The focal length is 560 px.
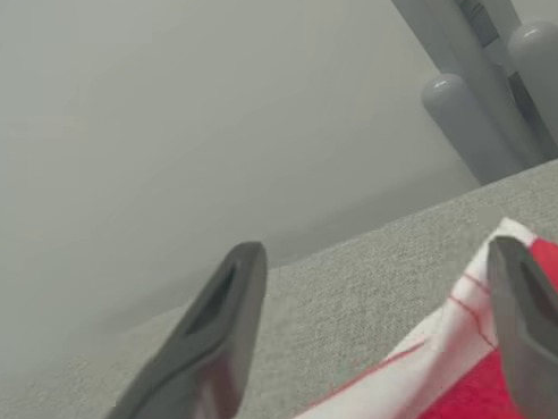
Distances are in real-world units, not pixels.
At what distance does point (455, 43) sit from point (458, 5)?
0.101 feet

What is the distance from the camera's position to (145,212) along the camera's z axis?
579 mm

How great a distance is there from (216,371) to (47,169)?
50.1 cm

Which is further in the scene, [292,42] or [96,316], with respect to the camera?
[96,316]

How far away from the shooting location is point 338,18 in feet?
1.245

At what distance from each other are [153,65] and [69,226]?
24.4 cm

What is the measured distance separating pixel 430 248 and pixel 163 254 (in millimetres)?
419

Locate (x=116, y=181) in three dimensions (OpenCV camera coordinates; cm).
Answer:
(-14.7, -2.7, 54.5)

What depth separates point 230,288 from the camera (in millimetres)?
100

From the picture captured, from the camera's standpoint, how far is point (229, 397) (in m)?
0.091

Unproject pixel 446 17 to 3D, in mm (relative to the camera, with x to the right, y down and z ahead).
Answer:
(116, -134, 370)

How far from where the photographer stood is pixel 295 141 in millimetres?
476

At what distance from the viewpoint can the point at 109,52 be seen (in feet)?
1.416

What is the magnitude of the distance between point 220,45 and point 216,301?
13.54 inches

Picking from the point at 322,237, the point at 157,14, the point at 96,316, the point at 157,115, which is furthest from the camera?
the point at 96,316

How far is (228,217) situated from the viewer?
22.25 inches

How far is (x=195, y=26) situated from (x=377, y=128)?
0.527 ft

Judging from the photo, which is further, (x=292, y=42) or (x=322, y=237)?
(x=322, y=237)

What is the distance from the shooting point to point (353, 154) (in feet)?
1.566

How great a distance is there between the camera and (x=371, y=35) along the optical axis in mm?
386

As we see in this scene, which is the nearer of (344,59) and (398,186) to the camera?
(344,59)

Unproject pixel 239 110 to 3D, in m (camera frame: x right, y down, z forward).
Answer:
(-0.031, -0.080, 0.458)

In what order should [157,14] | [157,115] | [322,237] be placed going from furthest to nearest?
1. [322,237]
2. [157,115]
3. [157,14]
